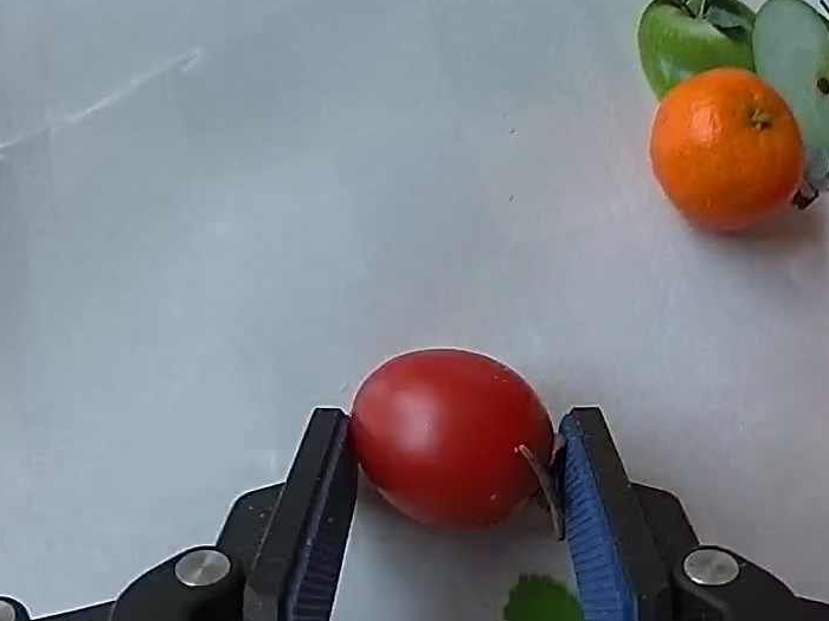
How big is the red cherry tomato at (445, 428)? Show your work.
Actual span ~ 3.2 cm
Opposite edges: (389, 361), (513, 509)
Span in pixels = sqrt((513 - 389)**2 + (509 - 361)**2) = 193 px
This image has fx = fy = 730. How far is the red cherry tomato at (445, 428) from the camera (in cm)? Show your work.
Depth = focal length * actual span / span in pixels = 730 * 3.2 / 193 = 12.1 cm
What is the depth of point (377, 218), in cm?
14.6
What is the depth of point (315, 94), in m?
0.151
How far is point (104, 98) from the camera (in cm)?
13.9
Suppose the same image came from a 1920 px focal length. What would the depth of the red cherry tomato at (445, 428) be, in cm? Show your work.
Depth = focal length * actual span / span in pixels = 1920 * 3.2 / 193 = 31.8 cm
